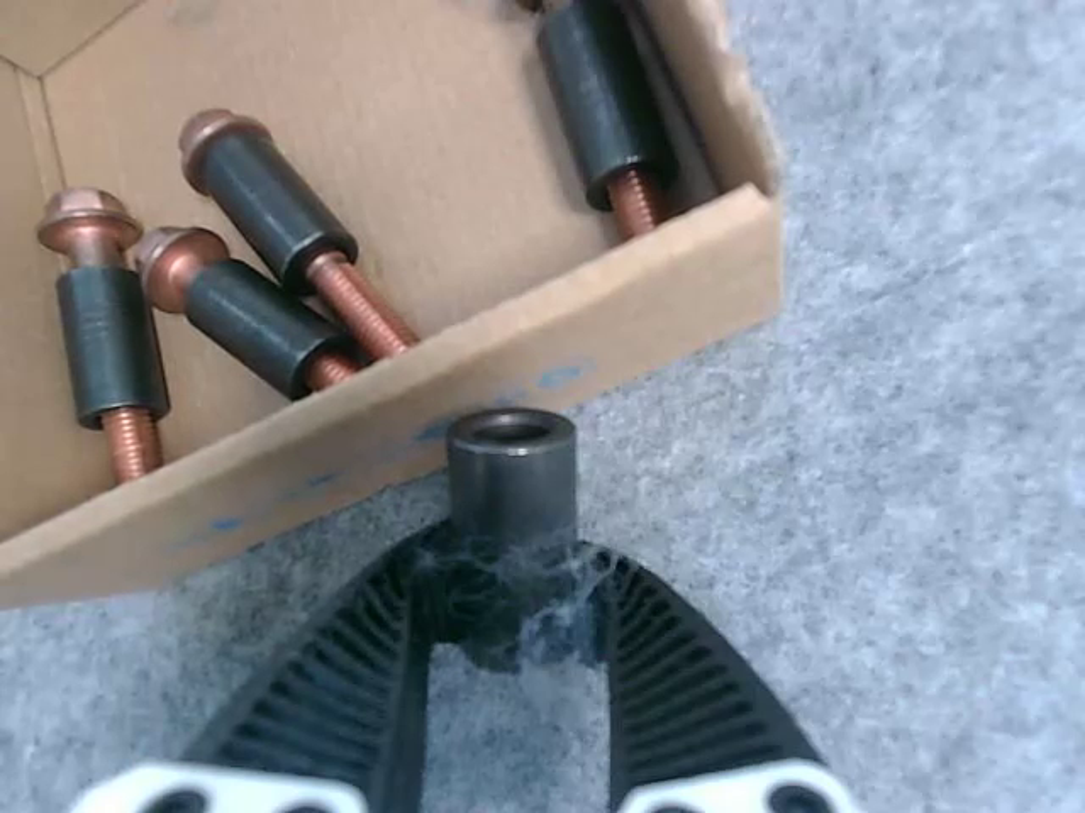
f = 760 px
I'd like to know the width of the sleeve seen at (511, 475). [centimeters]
1.8 cm
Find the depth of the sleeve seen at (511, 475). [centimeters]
10.5 cm
